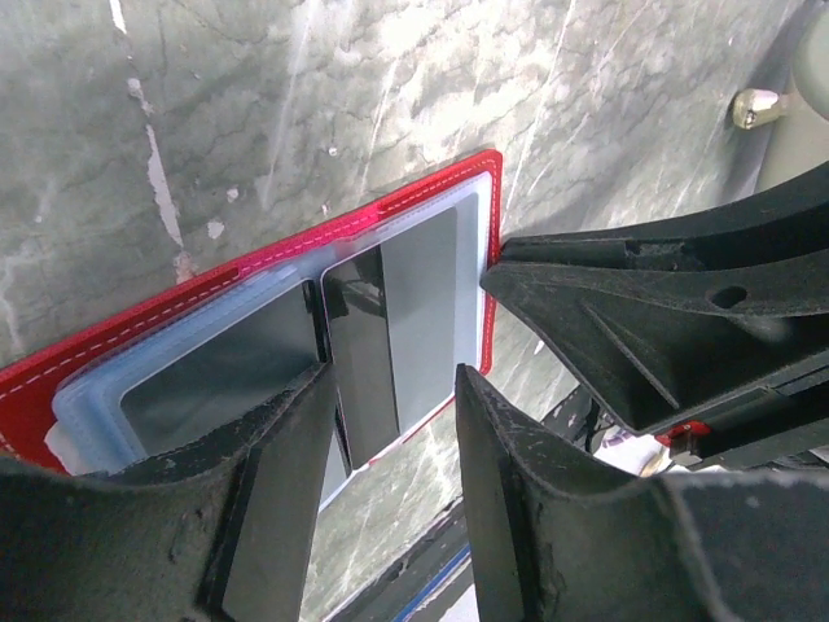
1. the depth at the open red wallet near (197, 283)?
A: 6 centimeters B: 12 centimeters
B: 12 centimeters
2. the depth at the dark card near (359, 369)?
A: 16 centimeters B: 49 centimeters C: 85 centimeters D: 28 centimeters
A: 16 centimeters
3. Which way should the end effector shift to line up with the open red wallet near (197, 283), left or right?
A: left B: right
A: left
4. Which way is the dark card near (359, 369) from the fingertips, left or right, and how far, in cm? Roughly is fine.
2 centimeters left
